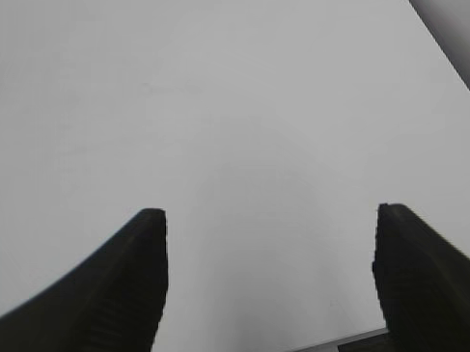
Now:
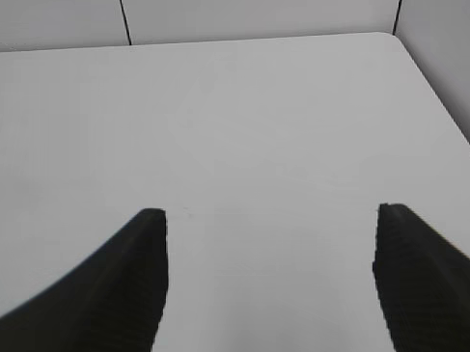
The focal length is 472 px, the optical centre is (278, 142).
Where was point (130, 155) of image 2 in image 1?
[91, 41]
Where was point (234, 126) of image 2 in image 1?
[191, 9]
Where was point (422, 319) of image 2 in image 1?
on the gripper
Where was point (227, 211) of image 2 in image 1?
[189, 87]
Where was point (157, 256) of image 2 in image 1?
on the gripper
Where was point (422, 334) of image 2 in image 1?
on the gripper
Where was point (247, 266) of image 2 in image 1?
[211, 132]
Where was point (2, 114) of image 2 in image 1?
out of view
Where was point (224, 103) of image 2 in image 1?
out of view
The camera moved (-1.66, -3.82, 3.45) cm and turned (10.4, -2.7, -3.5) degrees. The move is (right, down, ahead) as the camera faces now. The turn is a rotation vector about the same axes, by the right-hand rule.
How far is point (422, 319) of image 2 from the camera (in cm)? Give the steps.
Same point in image 1: it moves with the camera, so can't triangulate
Depth by eye ≈ 9.1 cm
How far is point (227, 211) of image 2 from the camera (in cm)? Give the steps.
Same point in image 1: (189, 87)
Lens distortion: small
Corrected for the turn = (189, 87) rotated by (-10.4, 2.7, 3.5) degrees = (213, 168)
Shift in y = 168 - 211 = -43 px
Pixels from centre = 168 - 142 = 26 px
Depth = (focal length * move down - pixels from centre * move ahead) / shift = (472 * (-3.82) - 26 * 3.45) / (-43) = (-1803.04 - 89.7) / (-43) = -1892.74 / (-43) = 44.0 cm
